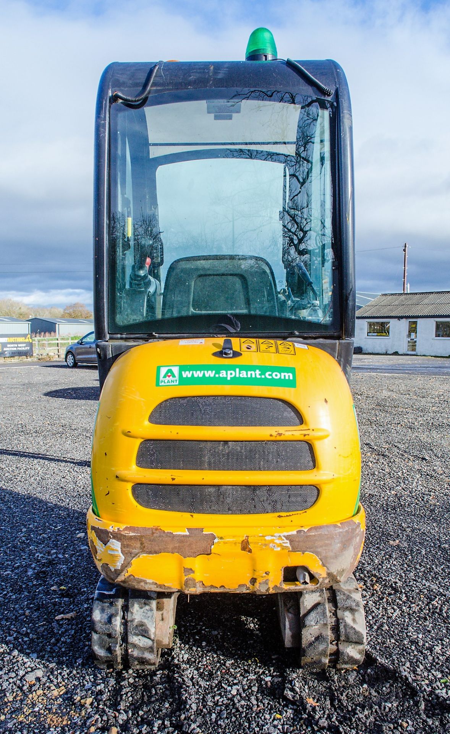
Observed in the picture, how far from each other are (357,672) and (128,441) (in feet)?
5.21

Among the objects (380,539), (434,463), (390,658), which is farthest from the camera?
(434,463)

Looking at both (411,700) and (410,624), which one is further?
(410,624)

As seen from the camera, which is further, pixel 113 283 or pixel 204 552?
pixel 113 283

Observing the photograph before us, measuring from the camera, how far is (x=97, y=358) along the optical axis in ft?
9.06

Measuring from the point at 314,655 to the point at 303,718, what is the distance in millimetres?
255

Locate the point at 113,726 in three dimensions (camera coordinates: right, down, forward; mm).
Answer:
(-469, 1506, 2080)

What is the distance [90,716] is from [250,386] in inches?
62.1

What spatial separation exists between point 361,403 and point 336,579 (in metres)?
9.39

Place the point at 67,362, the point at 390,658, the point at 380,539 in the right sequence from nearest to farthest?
the point at 390,658, the point at 380,539, the point at 67,362

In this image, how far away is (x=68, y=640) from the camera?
8.79 feet

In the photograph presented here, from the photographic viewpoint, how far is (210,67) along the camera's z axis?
2.77 m

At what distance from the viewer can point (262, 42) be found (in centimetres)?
302

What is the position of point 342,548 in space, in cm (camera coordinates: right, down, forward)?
(51, 79, 217)

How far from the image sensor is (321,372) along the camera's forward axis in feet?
7.50

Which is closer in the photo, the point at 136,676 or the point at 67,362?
the point at 136,676

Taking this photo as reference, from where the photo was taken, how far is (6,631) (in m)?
2.78

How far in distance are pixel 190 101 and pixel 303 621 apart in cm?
277

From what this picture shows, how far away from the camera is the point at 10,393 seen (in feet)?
44.9

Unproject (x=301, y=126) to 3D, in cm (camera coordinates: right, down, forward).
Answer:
(43, -136, 281)

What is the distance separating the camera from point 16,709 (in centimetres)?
217

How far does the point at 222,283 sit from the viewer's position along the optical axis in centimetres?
283

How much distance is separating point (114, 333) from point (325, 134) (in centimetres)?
161
